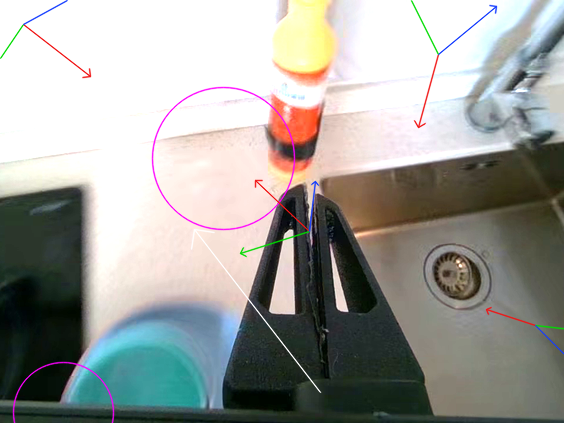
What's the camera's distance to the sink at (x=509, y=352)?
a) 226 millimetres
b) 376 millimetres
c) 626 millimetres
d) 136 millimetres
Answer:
c)
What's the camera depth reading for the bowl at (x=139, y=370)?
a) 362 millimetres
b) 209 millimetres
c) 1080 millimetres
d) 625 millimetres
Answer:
a)
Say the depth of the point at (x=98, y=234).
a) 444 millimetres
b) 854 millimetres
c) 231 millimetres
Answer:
a)
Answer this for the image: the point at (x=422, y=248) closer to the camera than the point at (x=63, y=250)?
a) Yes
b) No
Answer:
b)
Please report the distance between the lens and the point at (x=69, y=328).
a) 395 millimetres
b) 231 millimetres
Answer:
a)
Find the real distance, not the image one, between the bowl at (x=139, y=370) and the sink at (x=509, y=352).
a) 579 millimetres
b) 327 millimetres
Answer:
a)
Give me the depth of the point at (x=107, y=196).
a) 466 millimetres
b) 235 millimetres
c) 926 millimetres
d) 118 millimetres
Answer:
a)
